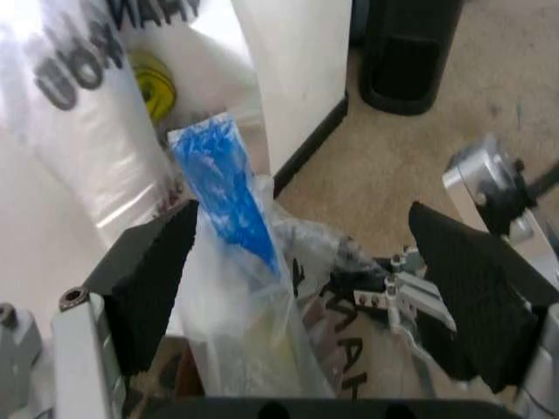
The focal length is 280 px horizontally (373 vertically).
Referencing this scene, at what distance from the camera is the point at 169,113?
0.363m

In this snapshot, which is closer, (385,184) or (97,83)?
(97,83)

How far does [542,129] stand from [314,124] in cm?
62.1

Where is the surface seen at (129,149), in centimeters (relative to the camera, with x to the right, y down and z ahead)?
(-16.0, -5.0, 30.2)

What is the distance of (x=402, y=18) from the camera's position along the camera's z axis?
688mm

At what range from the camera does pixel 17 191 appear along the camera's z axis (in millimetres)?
271

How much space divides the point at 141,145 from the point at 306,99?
0.421 metres

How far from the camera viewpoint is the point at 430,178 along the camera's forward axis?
71.6 centimetres

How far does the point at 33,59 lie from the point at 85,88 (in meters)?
0.038

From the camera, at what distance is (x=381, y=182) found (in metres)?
0.720

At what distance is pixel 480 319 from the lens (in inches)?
3.46

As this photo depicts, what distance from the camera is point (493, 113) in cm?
80.7

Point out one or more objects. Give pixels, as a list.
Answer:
- bag (236, 262)

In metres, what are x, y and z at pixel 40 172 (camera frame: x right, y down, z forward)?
(-0.239, -0.030, 0.280)

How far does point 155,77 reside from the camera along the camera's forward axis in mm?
327

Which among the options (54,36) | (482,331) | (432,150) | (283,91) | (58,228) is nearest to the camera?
(482,331)

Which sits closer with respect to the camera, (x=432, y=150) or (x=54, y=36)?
(x=54, y=36)

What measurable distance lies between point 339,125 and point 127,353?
0.793 metres
